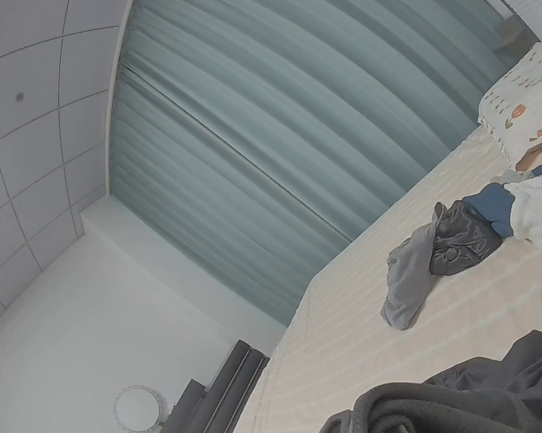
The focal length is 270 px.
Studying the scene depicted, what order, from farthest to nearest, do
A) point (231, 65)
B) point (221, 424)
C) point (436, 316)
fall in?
point (221, 424) > point (231, 65) > point (436, 316)

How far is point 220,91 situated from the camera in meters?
1.92

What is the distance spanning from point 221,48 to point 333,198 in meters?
1.28

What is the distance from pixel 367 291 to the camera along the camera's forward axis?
861 mm

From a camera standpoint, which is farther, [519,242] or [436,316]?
[436,316]

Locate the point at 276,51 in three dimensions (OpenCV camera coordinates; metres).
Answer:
(-0.020, -1.016, 1.586)

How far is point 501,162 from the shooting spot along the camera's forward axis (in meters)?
0.58

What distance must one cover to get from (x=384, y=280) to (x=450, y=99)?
1.13 m

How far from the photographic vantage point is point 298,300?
2.71 metres

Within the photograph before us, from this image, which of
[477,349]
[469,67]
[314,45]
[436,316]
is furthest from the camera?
[314,45]

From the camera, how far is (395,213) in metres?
1.21

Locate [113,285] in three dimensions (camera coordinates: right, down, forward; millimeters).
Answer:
(-1917, 719, 3047)

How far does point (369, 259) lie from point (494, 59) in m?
1.26

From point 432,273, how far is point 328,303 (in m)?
0.71

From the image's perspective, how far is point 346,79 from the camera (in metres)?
1.47

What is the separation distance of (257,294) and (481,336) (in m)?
2.81

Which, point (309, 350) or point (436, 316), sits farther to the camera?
point (309, 350)

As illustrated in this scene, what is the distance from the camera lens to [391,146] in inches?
59.40

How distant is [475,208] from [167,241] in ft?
10.69

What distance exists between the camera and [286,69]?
161.1 centimetres

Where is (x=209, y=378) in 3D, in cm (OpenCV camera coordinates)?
(-79.2, 175.8, 271.6)

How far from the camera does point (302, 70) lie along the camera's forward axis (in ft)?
5.14
